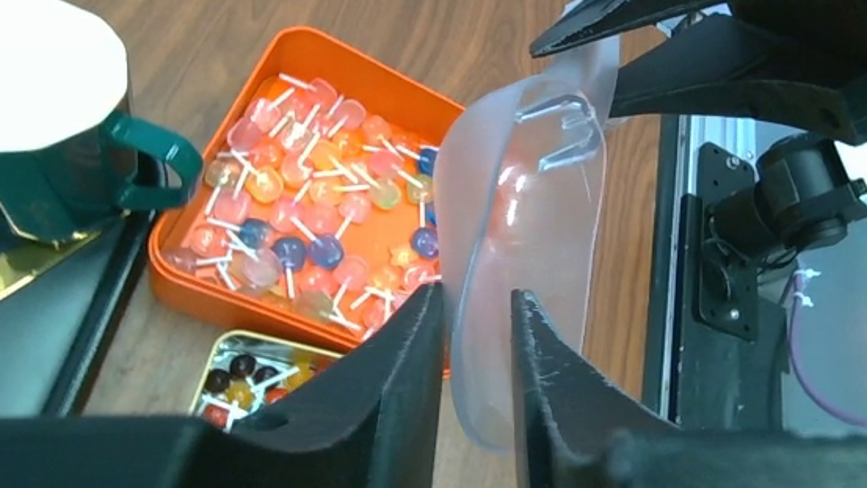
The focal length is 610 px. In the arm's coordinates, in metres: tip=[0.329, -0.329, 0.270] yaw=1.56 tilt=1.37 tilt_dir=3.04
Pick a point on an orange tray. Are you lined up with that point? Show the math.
Orange tray: pixel (304, 52)
Where the gripper would land if lowered vertically: (470, 304)
Error right in the image ≈ -0.042 m
Error up in the image ≈ 0.236 m
Image right, in the arm's axes = (cos(yaw), sin(yaw)) = (cos(1.56), sin(1.56)) = (0.011, 1.000)
Image up, in the arm's axes = (-sin(yaw), cos(yaw)) = (-1.000, 0.011)
Move = error right × image right + error up × image up = -0.042 × (0.011, 1.000) + 0.236 × (-1.000, 0.011) = (-0.236, -0.039) m
Target = tip + move = (0.329, -0.329) + (-0.236, -0.039) = (0.093, -0.368) m
Length of the move = √((-0.236)² + (-0.039)²) = 0.239 m
Lined up (within 0.02 m)? 0.239 ≥ 0.02, so no
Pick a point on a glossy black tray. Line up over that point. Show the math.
Glossy black tray: pixel (60, 319)
Where the gripper would land if lowered vertically: (470, 304)
Error right in the image ≈ -0.130 m
Error up in the image ≈ 0.047 m, after correcting for the viewing angle (in raw pixels, the point is below the landing spot)
Image right, in the arm's axes = (cos(yaw), sin(yaw)) = (cos(1.56), sin(1.56)) = (0.011, 1.000)
Image up, in the arm's axes = (-sin(yaw), cos(yaw)) = (-1.000, 0.011)
Move = error right × image right + error up × image up = -0.130 × (0.011, 1.000) + 0.047 × (-1.000, 0.011) = (-0.048, -0.129) m
Target = tip + move = (0.329, -0.329) + (-0.048, -0.129) = (0.281, -0.458) m
Length of the move = √((-0.048)² + (-0.129)²) = 0.138 m
Lined up before moving (within 0.02 m)? 0.138 ≥ 0.02, so no
